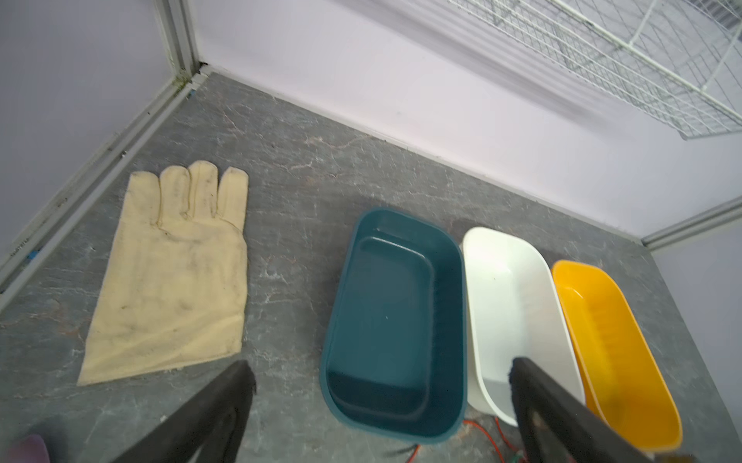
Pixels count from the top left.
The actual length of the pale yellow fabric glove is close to 24.3 cm.
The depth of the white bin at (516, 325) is 42.6 cm.
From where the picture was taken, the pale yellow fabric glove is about 27.5 cm away.
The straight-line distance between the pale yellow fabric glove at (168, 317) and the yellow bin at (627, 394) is 66.4 cm.
